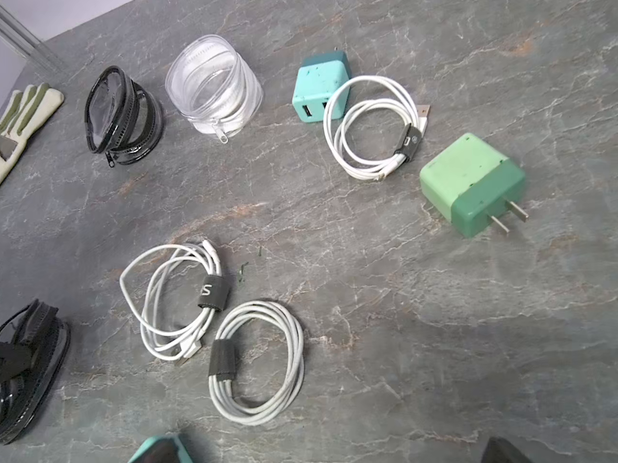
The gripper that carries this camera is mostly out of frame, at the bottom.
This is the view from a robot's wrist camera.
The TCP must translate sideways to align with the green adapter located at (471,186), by 8.1 centimetres to the right.
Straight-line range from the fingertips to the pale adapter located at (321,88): 25.3 centimetres.
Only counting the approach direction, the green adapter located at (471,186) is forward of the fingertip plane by 12.6 centimetres.
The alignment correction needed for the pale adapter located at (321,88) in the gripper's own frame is 0.8 centimetres to the left and 9.8 centimetres up.
